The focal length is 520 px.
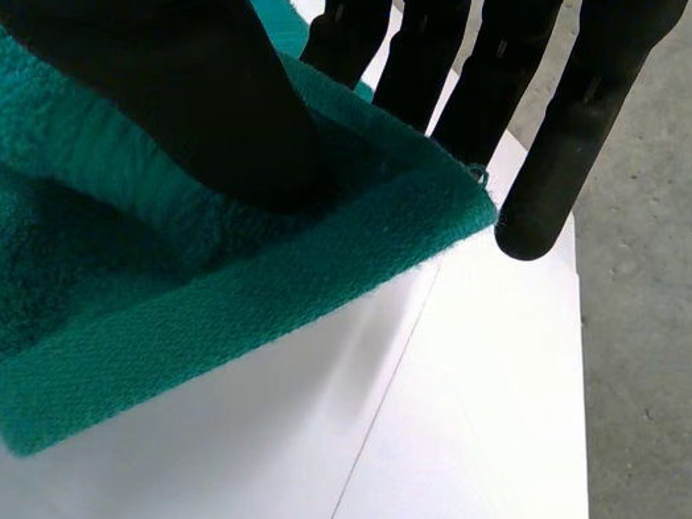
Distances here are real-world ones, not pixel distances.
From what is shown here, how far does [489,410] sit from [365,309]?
0.079m

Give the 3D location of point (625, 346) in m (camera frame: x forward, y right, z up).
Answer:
(0.650, 0.356, -0.111)

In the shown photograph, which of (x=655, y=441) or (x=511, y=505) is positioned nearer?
(x=511, y=505)

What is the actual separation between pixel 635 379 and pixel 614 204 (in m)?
0.253

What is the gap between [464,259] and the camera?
1.026 ft

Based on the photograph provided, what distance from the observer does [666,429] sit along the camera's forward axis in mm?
688

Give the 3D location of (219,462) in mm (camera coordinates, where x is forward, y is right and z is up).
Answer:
(148, -35, -57)

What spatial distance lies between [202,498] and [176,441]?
1.6 centimetres

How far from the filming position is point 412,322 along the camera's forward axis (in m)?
0.243

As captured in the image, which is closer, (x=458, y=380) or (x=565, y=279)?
(x=458, y=380)

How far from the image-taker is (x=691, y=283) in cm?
58.0

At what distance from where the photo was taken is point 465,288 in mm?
294

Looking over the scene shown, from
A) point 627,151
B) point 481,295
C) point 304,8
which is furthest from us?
point 627,151

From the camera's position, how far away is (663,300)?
0.602 meters

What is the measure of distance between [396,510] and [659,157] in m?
0.508

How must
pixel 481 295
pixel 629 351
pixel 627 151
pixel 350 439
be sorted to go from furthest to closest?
pixel 629 351 > pixel 627 151 > pixel 481 295 > pixel 350 439

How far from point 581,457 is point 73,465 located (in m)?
0.249

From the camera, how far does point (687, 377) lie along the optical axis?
0.639 metres

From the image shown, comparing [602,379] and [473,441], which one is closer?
[473,441]

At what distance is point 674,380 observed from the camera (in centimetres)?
64.8

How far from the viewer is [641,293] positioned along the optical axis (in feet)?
1.996

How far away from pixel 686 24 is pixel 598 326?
0.358 metres

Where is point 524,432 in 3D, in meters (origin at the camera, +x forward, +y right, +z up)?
(0.254, 0.088, -0.085)
